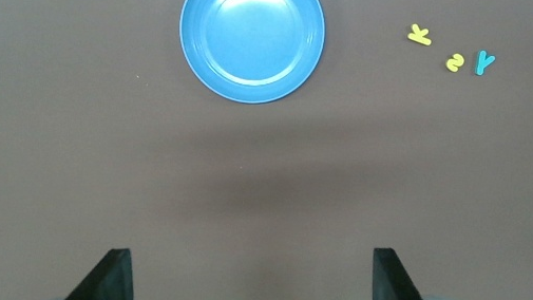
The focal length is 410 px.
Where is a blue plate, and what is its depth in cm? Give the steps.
Location: (251, 18)
Endpoints: (181, 29), (324, 29)
Apparent span = 324 - 181 = 143 px
Actual span ~ 19.7 cm
Depth = focal length * actual span / apparent span = 410 * 19.7 / 143 = 56.5 cm
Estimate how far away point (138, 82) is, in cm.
59.6
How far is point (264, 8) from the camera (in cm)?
56.7
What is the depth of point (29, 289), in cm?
66.2
